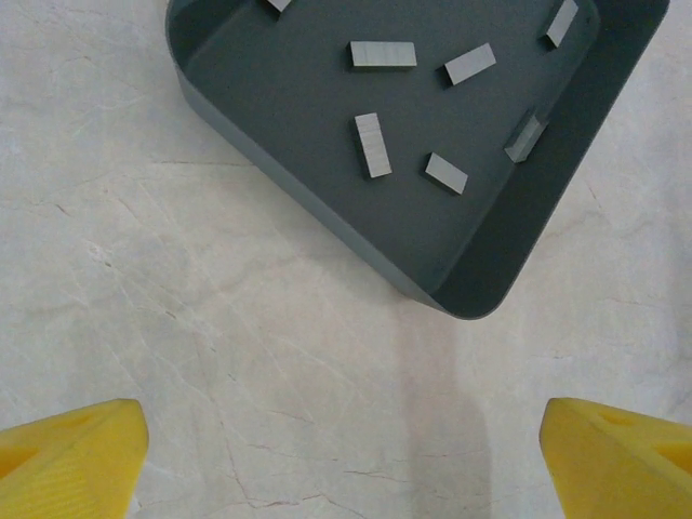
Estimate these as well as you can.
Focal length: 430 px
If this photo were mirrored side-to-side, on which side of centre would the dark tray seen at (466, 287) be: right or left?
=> left
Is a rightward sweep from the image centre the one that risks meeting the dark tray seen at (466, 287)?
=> yes
